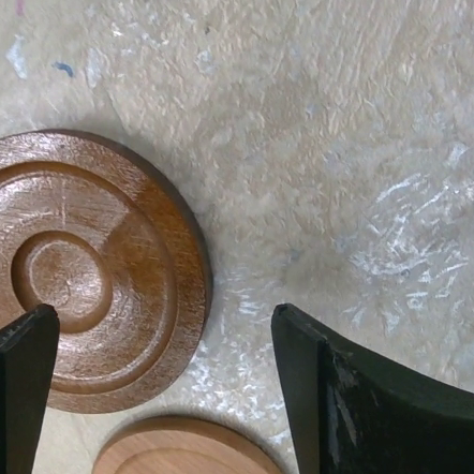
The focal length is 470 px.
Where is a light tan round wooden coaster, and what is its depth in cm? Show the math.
Position in the image: (178, 467)
Edge pixels: (94, 465), (276, 465)
Size in pixels = 276 - 94 = 182 px
Actual size ≈ 7.8 cm
Distance from the camera = focal length × actual size / size in pixels = 470 × 7.8 / 182 = 20.1 cm
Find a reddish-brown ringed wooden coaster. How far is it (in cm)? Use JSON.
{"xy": [64, 227], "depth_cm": 16.5}
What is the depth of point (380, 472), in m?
0.07
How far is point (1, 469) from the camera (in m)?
0.10
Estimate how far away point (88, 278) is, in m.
0.17
